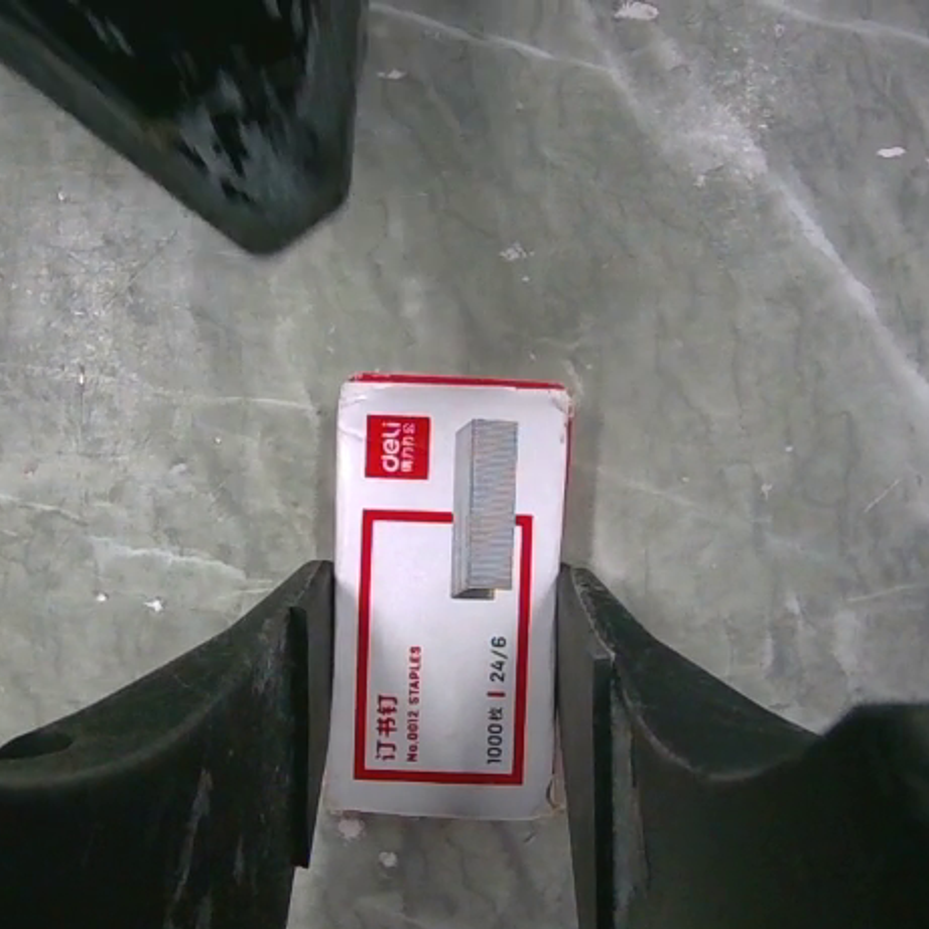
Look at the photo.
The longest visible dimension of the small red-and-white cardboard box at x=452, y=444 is 0.070 meters.
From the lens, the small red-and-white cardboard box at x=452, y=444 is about 0.140 meters away.
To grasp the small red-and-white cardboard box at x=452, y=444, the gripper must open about 0.035 meters.
